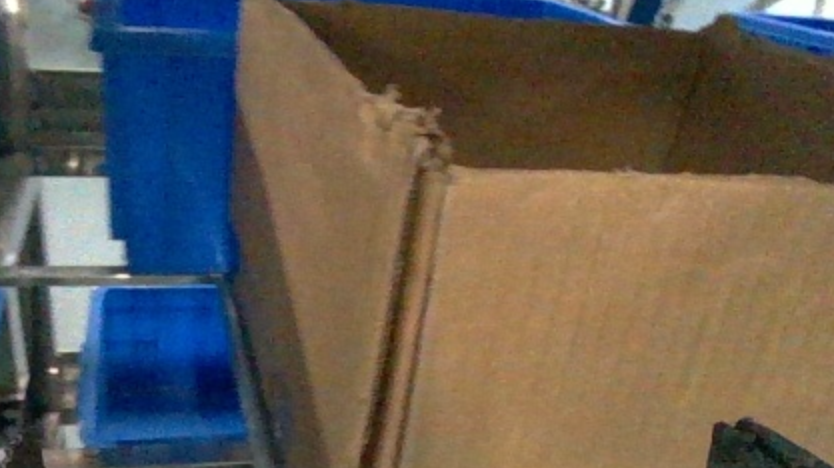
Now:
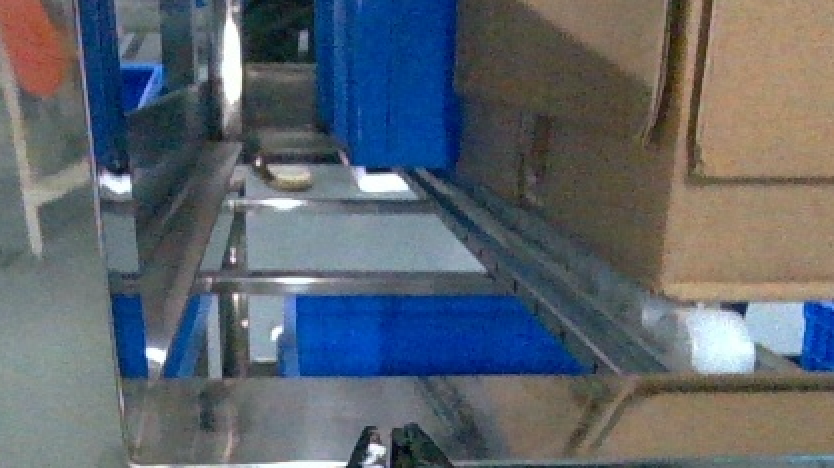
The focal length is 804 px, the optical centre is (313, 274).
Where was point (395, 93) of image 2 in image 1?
[153, 205]
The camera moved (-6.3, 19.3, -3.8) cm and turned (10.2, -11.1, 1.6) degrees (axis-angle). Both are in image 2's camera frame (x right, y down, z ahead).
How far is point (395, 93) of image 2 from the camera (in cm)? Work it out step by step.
Match in image 1: (153, 205)
Lens distortion: small
Without the rotation = (153, 205) rotated by (-10.2, 11.1, -1.6) degrees = (311, 351)
Shift in y = 351 - 93 = 258 px
Pixels from centre = 351 - 274 = 77 px
Depth = (focal length · move down - pixels from centre · move ahead) / shift = (804 · 19.3 - 77 · (-3.8)) / 258 = (15517.2 - (-292.6)) / 258 = 15809.8 / 258 = 61.3 cm
